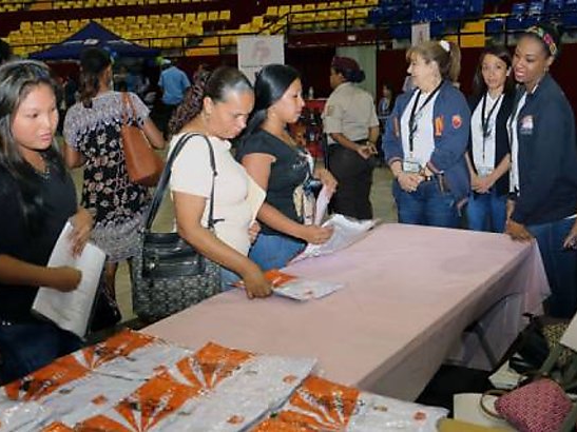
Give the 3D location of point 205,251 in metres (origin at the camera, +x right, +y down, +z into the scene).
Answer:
(-0.25, 0.10, 2.24)

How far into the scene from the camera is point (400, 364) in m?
1.88

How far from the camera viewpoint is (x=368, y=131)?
5.71m

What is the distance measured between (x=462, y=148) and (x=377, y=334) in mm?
1830

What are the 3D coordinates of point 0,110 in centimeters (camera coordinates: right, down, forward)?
(-70, -26, 186)

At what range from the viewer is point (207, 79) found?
2.44 metres

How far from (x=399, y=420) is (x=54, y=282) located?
3.20ft

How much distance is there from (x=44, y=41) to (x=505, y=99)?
60.3 feet

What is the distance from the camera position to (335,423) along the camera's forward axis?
1.38m

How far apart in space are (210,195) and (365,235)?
994 mm

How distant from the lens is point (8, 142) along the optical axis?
6.08 feet

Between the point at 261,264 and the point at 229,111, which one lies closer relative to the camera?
the point at 229,111

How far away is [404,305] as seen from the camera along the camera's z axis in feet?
7.20

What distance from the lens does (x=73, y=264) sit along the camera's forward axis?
1.94 metres

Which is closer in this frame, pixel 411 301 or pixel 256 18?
pixel 411 301

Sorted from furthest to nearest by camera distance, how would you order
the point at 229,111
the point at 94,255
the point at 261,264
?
the point at 261,264
the point at 229,111
the point at 94,255

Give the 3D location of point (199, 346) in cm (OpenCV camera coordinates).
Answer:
(-22, 32, 189)

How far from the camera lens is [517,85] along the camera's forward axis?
11.9 feet

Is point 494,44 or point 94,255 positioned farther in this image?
point 494,44

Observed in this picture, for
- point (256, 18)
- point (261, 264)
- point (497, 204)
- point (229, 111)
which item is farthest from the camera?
point (256, 18)

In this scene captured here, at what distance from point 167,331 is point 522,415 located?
94 cm

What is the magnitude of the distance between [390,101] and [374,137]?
492cm

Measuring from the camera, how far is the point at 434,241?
2.98m
